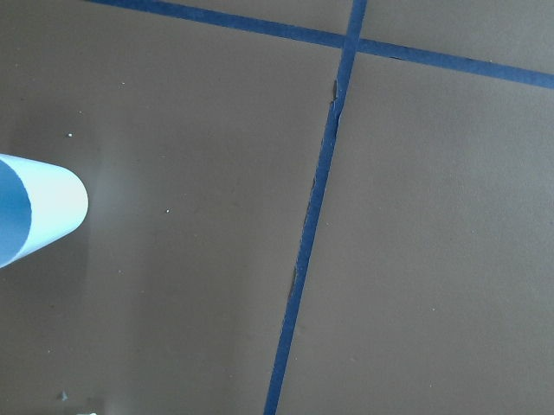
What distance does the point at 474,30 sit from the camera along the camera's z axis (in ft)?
0.968

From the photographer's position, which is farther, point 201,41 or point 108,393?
point 108,393

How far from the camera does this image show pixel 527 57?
0.966ft

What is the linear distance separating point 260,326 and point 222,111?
176 mm

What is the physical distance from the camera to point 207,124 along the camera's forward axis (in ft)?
1.036

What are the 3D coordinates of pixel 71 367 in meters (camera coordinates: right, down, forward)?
(-0.178, 0.140, 0.344)

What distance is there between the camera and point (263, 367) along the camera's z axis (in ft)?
1.090

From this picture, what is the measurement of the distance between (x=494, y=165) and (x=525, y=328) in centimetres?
13.1

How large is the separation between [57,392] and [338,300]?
0.842ft

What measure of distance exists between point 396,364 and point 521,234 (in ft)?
0.464

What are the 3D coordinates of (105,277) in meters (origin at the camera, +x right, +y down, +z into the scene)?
(-0.144, 0.059, 0.334)

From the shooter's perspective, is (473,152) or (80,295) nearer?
(473,152)

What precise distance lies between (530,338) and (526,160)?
0.141m

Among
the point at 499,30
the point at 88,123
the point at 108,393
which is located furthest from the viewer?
the point at 108,393

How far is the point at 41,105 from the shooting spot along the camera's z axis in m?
0.323

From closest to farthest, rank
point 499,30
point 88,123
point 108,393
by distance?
point 499,30, point 88,123, point 108,393

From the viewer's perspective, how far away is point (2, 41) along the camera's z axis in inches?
12.61

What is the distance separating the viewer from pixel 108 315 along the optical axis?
0.337 m

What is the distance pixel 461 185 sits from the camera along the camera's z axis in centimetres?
30.7

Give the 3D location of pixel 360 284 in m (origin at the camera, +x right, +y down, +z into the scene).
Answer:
(0.066, 0.062, 0.320)

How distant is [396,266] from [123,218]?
22.4 cm

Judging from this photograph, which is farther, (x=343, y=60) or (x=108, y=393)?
(x=108, y=393)

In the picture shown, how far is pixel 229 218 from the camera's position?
0.322 meters
